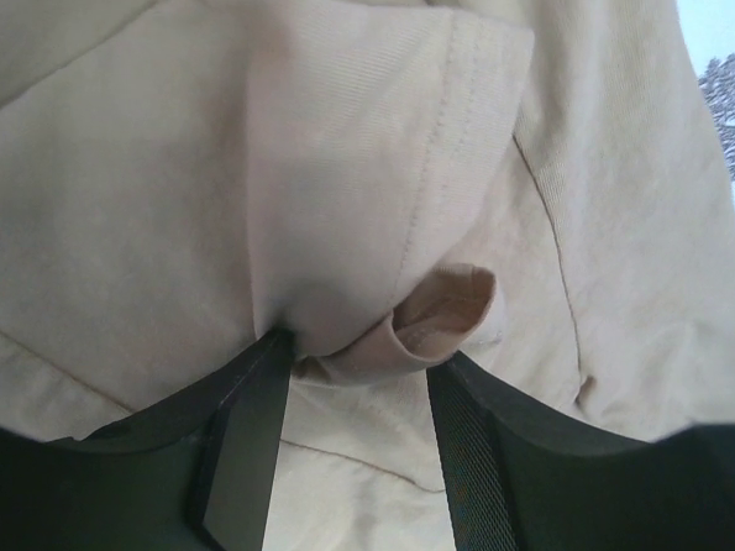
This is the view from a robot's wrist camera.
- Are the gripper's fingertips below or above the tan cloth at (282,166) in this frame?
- below
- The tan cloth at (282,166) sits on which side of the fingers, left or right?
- left
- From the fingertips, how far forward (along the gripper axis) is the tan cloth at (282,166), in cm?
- roughly 1.6 centimetres
